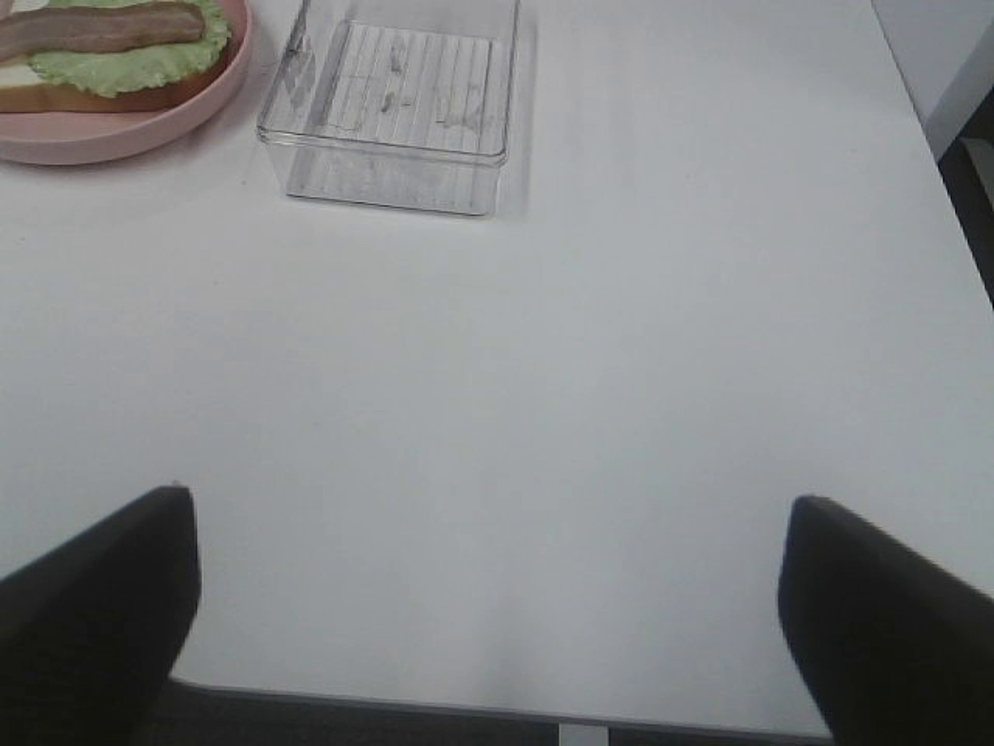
### Which way and how far, horizontally and vertically, to line the fingers up with the lettuce, in millimetres? A rough figure will do. Use a full sentence.
To aim the arm at the lettuce, jog it 212mm to the left and 58mm up.

### From the tips of the fingers, how far forward along the approach axis is the lettuce, in millimetres? A rough figure will do. Use a full sentence.
Measured along the approach axis, the fingertips are short of the lettuce by 378mm.

